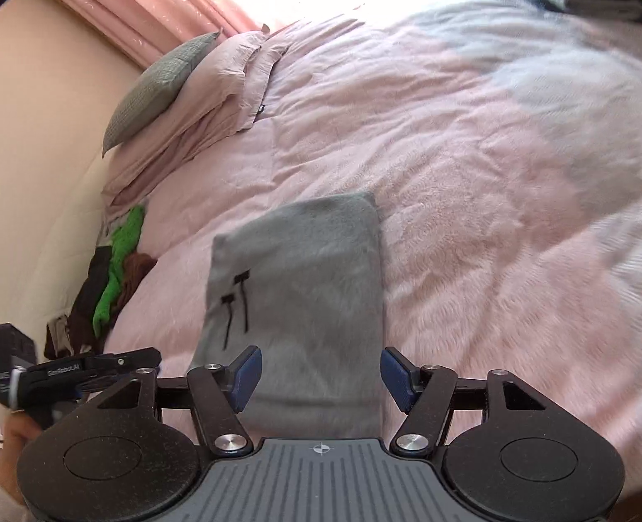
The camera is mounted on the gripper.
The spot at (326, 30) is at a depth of 30.2in.
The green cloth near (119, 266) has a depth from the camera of 26.5in.
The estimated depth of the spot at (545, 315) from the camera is 7.1in.
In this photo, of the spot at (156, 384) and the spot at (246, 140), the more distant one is the spot at (246, 140).
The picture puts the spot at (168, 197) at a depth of 29.0in.
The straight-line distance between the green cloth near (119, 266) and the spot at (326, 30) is 35.8in.
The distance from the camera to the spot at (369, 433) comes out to 7.7in.
